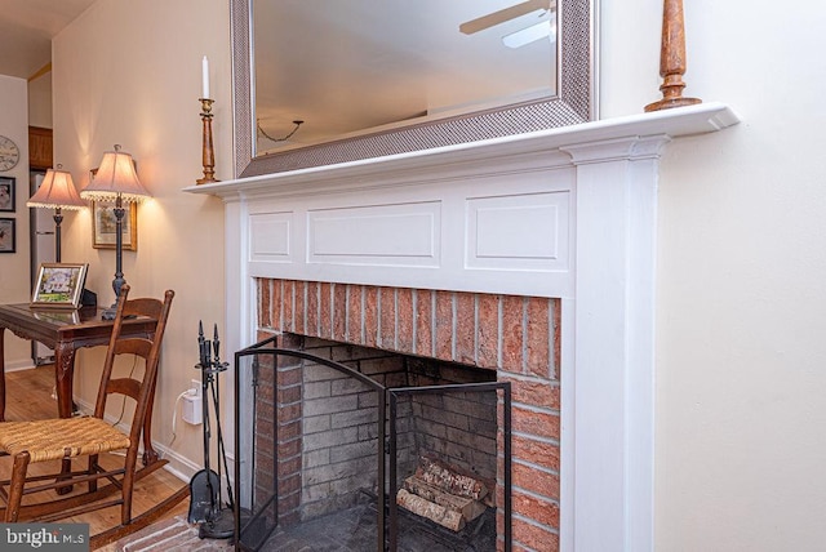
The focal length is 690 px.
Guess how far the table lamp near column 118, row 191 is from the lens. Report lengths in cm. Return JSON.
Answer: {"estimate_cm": 328.0}
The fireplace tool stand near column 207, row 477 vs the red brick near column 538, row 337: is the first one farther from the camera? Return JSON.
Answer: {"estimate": true}
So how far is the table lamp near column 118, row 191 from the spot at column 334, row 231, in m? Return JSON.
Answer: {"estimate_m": 1.530}
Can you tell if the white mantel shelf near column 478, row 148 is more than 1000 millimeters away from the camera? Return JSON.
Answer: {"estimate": true}
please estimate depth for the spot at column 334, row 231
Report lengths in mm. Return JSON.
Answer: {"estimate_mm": 2295}
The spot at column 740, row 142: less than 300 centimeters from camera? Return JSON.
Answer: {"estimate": true}
